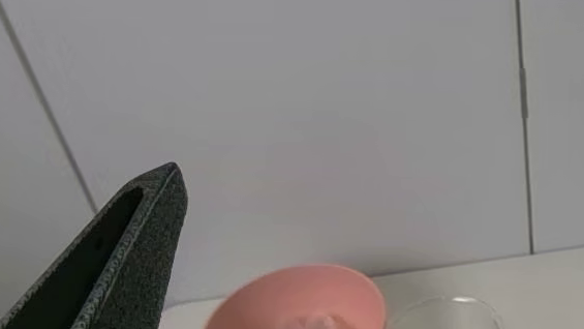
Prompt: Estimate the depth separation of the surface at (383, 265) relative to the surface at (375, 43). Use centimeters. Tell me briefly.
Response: 11.2 centimeters behind.

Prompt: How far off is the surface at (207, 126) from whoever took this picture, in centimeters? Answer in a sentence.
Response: The camera is 60.2 centimeters from the surface at (207, 126).

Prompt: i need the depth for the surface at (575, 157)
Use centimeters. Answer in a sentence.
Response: The surface at (575, 157) sits about 57.8 centimeters away.

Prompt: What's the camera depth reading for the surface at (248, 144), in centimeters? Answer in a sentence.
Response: Its depth is about 60.8 centimeters.

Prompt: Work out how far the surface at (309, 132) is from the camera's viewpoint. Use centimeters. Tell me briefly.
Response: Somewhere near 59.6 centimeters.

